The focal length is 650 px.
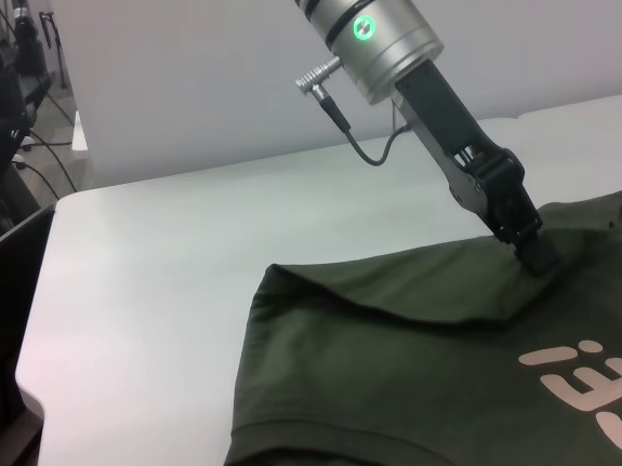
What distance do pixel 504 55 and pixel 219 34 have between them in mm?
389

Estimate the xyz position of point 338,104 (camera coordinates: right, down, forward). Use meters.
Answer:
(0.036, -0.171, 0.870)

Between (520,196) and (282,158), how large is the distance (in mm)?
442

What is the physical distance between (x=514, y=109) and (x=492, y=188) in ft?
1.76

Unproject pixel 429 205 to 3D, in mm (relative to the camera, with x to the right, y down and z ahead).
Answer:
(117, -27, 647)

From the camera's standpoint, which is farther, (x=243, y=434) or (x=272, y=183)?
(x=272, y=183)

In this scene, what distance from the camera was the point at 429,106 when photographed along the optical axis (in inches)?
17.80

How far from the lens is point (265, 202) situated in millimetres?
715

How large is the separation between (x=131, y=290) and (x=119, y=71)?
340 millimetres

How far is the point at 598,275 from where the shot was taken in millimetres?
482

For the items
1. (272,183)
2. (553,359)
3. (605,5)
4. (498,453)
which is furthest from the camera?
(605,5)

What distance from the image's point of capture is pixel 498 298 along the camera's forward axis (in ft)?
1.53

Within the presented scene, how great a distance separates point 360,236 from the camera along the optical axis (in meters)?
0.60

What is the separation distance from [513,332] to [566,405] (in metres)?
0.07

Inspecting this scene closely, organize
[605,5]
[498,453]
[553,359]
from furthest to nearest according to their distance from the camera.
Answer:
[605,5] > [553,359] > [498,453]

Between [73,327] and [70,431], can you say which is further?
[73,327]

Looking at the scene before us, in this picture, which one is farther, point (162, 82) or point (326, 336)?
point (162, 82)

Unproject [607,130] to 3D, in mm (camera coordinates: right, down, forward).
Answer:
(359, -124, 805)

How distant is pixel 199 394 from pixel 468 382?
170 millimetres

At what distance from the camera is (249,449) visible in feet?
1.14

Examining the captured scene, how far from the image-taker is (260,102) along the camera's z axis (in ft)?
2.77

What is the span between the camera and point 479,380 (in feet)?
1.28

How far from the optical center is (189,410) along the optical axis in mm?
412
